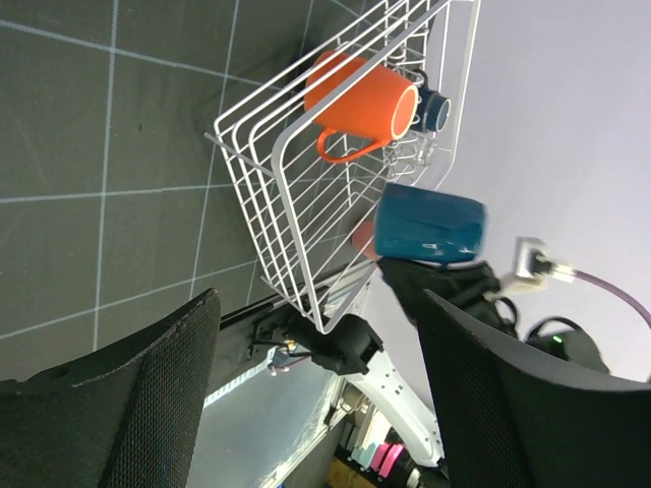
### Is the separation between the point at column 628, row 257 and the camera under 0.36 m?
nope

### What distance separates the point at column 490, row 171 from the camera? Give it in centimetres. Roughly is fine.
74 cm

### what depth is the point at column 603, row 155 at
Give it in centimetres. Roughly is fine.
64 cm

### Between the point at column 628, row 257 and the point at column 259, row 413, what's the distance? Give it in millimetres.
682 mm

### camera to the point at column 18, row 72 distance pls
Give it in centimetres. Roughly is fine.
24 cm

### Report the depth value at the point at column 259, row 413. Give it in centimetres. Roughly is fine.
72 cm

